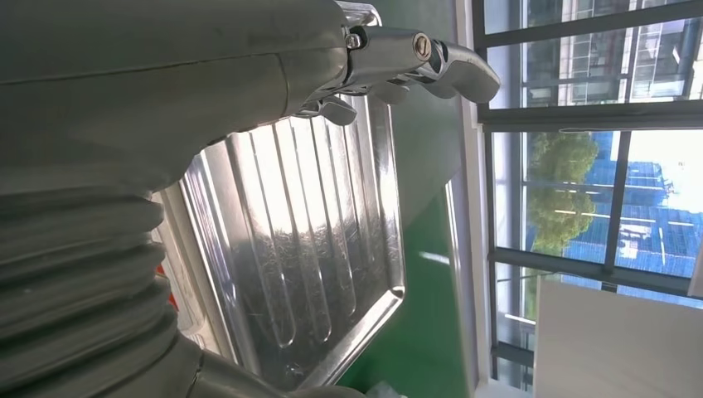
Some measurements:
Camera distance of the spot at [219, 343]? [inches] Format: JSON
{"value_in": 9.7}
